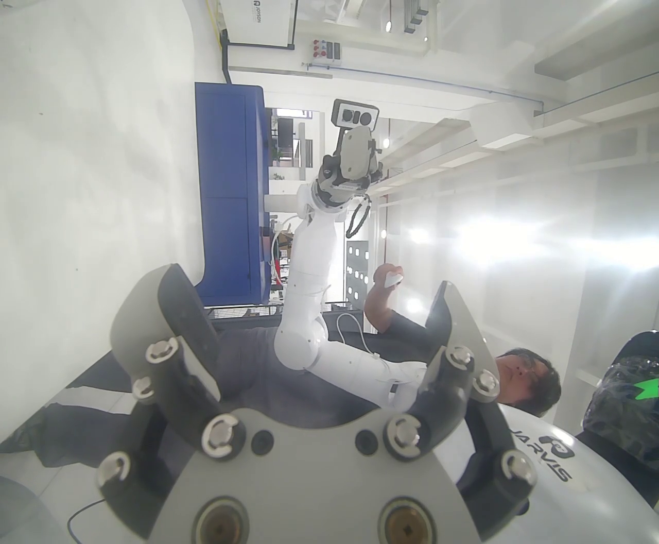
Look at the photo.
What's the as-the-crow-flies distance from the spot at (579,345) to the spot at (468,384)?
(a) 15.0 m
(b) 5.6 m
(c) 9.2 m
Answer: b
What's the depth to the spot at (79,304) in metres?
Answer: 0.2 m
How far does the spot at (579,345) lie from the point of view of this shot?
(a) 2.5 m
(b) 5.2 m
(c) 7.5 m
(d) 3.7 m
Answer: d
